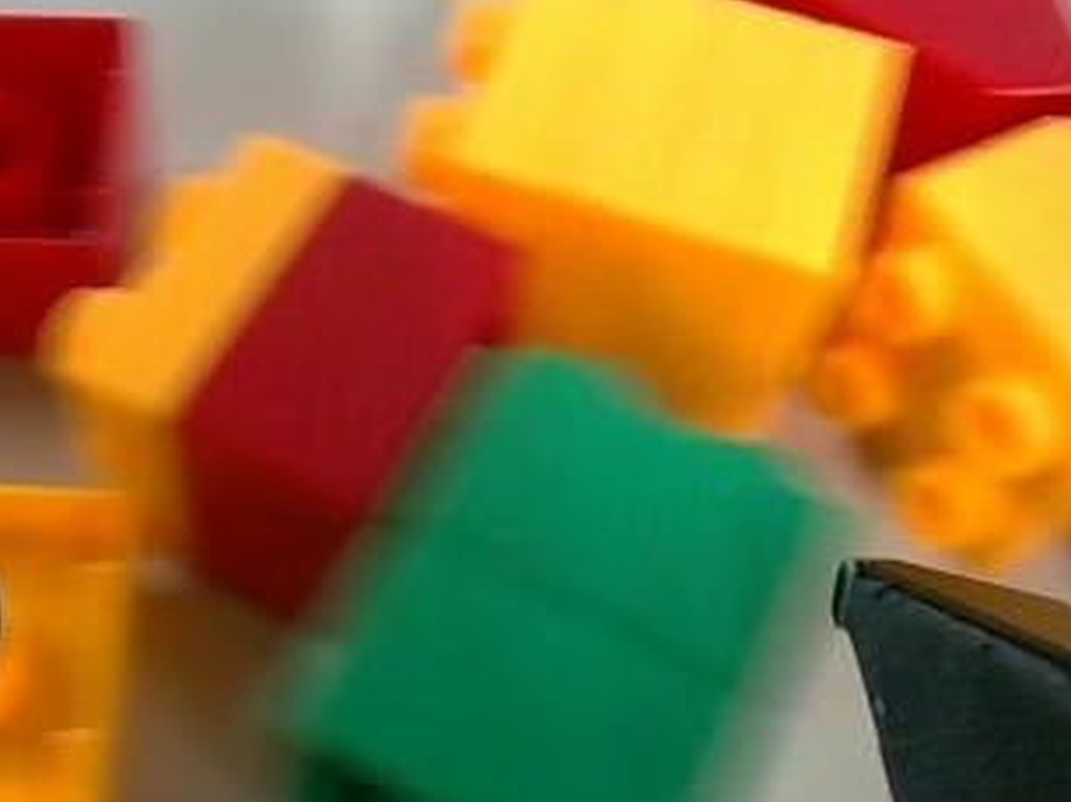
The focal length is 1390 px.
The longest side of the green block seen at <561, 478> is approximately 3.0 cm.
